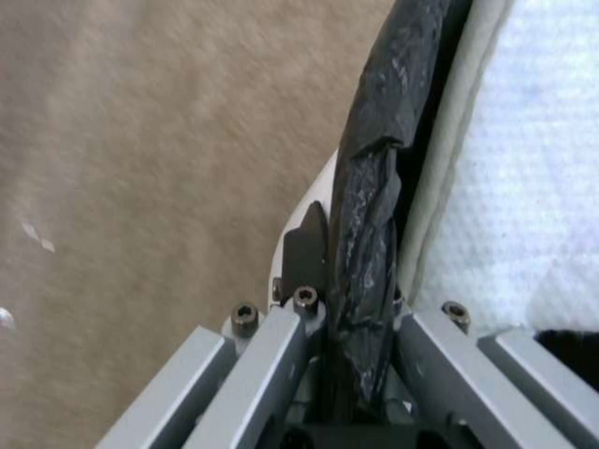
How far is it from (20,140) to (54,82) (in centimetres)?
7.5

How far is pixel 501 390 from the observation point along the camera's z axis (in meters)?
0.07

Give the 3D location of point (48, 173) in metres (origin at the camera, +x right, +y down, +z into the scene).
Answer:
(-0.303, -0.044, 0.364)

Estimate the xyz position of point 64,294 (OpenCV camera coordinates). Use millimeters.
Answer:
(-257, 59, 329)

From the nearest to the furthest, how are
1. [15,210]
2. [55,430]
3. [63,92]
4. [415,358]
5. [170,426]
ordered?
[170,426] → [415,358] → [55,430] → [15,210] → [63,92]

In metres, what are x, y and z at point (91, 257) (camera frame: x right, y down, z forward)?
(-0.238, 0.030, 0.345)

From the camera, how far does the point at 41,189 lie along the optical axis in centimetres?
35.6

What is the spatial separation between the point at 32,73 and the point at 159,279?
0.916 ft

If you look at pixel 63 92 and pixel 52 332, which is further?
pixel 63 92

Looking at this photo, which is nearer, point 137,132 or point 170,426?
point 170,426

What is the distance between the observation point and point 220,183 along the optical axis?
1.305 ft

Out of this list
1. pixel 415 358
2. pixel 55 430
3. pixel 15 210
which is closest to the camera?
pixel 415 358

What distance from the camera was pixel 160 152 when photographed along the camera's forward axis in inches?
15.65

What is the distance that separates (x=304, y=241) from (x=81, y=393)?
1.055 ft

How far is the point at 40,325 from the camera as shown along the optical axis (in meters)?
0.32

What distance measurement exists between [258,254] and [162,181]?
0.463 feet

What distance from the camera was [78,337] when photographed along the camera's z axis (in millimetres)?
320

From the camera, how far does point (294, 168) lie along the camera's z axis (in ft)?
1.38

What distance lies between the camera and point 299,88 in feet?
1.51

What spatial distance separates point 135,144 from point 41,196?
0.11 m

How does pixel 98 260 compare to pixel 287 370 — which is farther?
pixel 98 260

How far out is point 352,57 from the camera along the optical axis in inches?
19.68

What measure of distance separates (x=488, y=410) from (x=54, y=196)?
445 millimetres
